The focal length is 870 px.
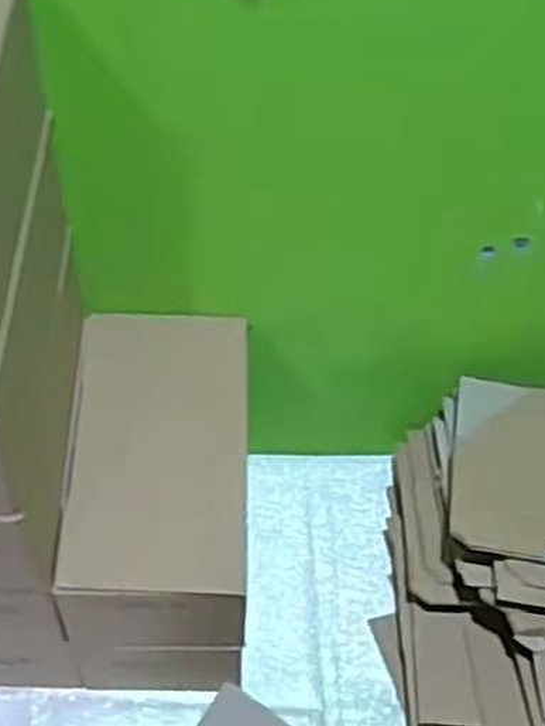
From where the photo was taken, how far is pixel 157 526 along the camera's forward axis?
24.36 inches

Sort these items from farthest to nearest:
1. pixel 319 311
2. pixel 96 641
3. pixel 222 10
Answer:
pixel 319 311, pixel 96 641, pixel 222 10

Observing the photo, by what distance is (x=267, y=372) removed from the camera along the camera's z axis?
84.0 centimetres

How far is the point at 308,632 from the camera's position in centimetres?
79.6

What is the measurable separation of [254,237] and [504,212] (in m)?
0.19

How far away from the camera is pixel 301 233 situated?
0.75 metres

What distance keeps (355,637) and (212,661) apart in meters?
0.14

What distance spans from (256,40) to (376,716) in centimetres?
54.6

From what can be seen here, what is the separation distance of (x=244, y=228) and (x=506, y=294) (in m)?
0.23

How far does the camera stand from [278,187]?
712mm

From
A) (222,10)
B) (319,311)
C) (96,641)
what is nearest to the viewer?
(222,10)

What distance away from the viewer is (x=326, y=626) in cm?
80.3

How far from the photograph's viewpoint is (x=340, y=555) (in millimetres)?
856

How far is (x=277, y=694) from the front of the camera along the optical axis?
2.455ft

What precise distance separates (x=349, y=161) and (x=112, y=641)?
16.38 inches

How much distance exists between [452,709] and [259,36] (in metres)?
0.53

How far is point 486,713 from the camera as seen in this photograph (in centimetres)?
70.3

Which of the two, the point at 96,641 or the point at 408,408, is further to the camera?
the point at 408,408

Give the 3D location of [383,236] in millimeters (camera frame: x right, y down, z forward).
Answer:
(85, -96, 742)

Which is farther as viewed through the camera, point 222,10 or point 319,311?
point 319,311

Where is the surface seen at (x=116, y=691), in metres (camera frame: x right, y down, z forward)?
(-0.142, 0.302, 0.755)

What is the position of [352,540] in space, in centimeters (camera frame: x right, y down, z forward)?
(7.9, 17.9, 87.0)
